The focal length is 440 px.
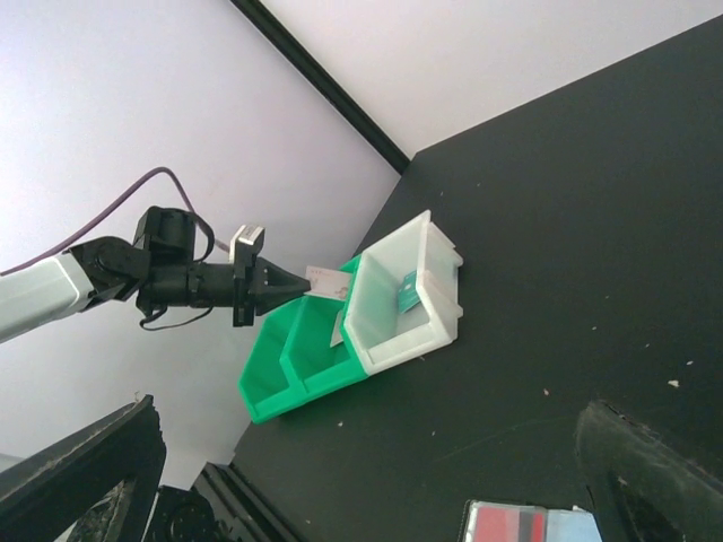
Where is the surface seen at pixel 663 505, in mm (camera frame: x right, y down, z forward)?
(48, 37, 69)

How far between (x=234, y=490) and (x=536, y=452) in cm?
45.8

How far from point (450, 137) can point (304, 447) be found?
646mm

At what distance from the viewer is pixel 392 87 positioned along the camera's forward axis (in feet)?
2.83

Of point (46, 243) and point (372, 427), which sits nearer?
point (372, 427)

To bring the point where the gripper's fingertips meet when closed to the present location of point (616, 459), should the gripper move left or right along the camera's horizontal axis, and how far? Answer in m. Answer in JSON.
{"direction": "right", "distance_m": 0.045}

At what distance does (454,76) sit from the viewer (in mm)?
776

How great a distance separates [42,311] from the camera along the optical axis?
428mm

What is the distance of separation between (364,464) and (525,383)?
19.8cm

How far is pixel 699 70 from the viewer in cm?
47.9

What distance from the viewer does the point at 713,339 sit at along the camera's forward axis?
0.985 feet

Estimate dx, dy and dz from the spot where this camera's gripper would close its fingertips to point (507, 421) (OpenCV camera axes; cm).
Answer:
(12.7, 9.6, 28.4)

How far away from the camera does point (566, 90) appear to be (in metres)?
0.66

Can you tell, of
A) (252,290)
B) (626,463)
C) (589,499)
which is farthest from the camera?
(252,290)

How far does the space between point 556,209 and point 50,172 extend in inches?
28.07

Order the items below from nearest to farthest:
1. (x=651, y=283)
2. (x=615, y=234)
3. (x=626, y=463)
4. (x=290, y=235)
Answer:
1. (x=626, y=463)
2. (x=651, y=283)
3. (x=615, y=234)
4. (x=290, y=235)

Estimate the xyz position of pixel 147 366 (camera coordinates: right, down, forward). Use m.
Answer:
(-0.341, 0.153, 0.715)

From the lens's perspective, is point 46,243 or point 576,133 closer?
point 576,133

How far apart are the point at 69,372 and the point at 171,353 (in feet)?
0.48

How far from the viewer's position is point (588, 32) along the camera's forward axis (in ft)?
2.01

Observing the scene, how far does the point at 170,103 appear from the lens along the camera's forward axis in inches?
29.72

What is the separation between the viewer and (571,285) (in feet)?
1.39

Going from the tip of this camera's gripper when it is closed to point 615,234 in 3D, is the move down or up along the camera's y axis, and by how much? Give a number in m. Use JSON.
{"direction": "up", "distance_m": 0.070}

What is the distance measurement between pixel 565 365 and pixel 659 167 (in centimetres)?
22.9

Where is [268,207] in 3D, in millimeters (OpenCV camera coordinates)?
(-169, -124, 842)

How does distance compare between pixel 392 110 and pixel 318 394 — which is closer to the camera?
pixel 318 394

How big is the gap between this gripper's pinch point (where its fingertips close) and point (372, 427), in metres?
0.43
